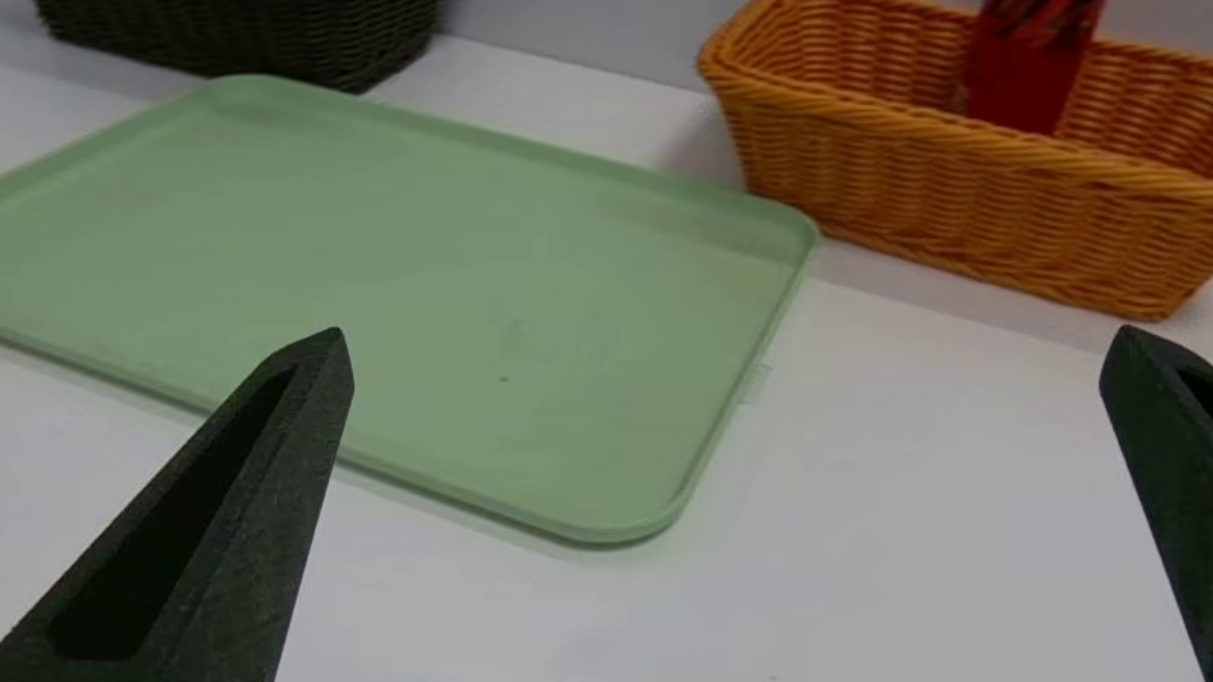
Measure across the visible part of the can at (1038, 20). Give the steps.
True size ≈ 5.5 cm
Edge pixels: (984, 1), (1093, 39)
Size in pixels = sqrt((1093 - 984)^2 + (39 - 1)^2) = 115 px
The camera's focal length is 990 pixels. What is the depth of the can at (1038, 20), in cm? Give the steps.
Depth = focal length * true size / size in pixels = 990 * 5.5 / 115 = 47.3 cm
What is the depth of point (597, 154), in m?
0.593
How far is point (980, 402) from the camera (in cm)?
42.6
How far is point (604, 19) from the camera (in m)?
0.683
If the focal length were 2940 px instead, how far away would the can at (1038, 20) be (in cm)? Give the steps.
Depth = focal length * true size / size in pixels = 2940 * 5.5 / 115 = 140.6 cm
